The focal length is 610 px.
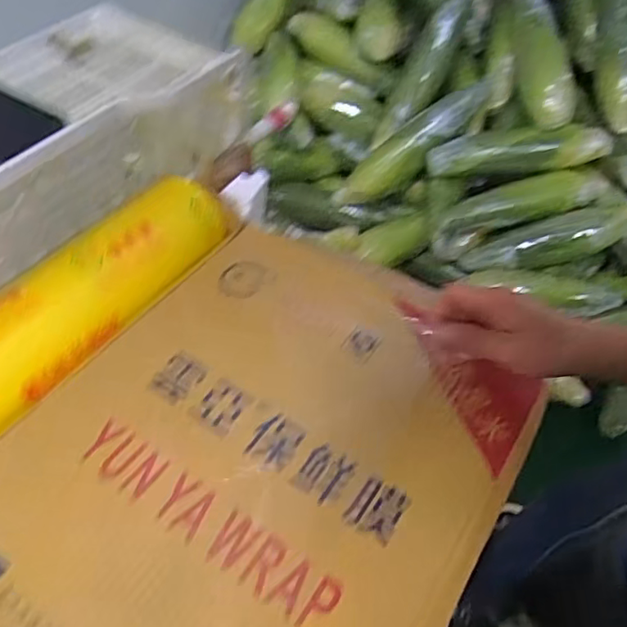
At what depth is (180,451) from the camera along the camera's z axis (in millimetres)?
450

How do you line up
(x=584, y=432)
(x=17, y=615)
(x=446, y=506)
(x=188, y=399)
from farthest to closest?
1. (x=584, y=432)
2. (x=188, y=399)
3. (x=446, y=506)
4. (x=17, y=615)

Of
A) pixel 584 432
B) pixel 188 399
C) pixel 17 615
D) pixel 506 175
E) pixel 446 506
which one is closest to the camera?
pixel 17 615

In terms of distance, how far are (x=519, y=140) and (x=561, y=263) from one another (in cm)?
18.4

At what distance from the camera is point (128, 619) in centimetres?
37.5

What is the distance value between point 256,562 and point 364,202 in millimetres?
660

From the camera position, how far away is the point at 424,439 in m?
0.467

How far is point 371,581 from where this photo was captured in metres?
0.398

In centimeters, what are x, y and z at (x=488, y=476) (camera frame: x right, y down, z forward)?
(12.9, 12.1, 44.8)

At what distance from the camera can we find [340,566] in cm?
40.3

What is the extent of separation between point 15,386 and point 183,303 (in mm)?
151

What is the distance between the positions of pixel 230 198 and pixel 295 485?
1.020ft

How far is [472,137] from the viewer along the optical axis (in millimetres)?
874

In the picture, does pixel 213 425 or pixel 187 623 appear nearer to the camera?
pixel 187 623

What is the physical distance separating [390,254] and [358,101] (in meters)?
0.318

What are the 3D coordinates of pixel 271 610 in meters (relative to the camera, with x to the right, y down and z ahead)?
(-0.027, 0.188, 0.384)

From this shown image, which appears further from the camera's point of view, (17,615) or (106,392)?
(106,392)

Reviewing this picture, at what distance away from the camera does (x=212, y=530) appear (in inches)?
16.25

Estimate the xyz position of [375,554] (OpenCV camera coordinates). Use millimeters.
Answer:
(42, 163, 409)

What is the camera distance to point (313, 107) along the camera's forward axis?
0.989 meters

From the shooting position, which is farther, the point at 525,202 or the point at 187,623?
the point at 525,202

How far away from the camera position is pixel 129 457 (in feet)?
1.458

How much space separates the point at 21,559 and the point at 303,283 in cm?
31.8
